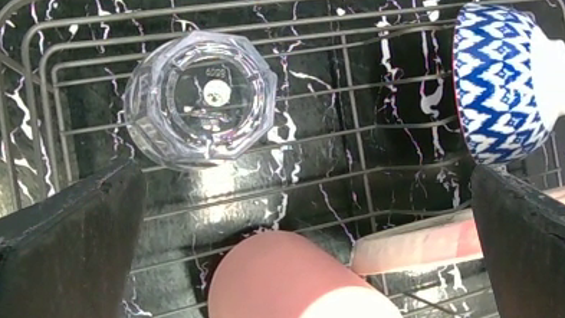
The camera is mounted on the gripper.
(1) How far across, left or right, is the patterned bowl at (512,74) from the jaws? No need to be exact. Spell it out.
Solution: Twelve centimetres right
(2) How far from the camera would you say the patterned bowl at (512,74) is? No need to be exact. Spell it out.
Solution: Thirty-three centimetres
